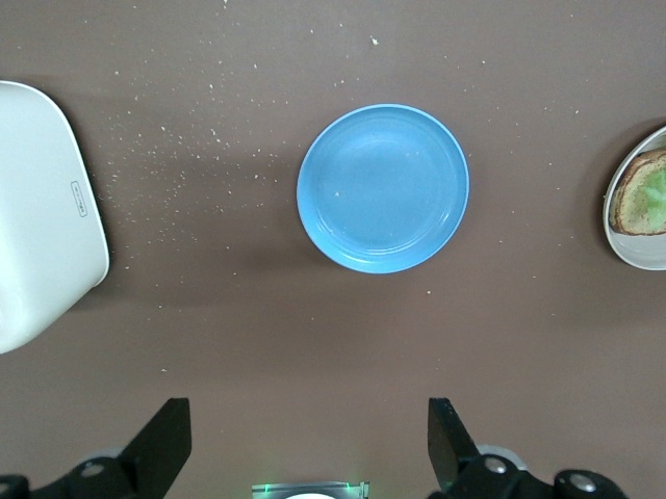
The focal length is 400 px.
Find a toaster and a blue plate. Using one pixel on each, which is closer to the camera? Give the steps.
Toaster: at (37, 219), depth ≈ 35.4 cm
Blue plate: at (384, 187), depth ≈ 47.9 cm
Comparison: 35.4 < 47.9
Answer: toaster
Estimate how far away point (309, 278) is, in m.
0.524
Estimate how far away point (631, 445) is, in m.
0.690
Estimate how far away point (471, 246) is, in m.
0.526
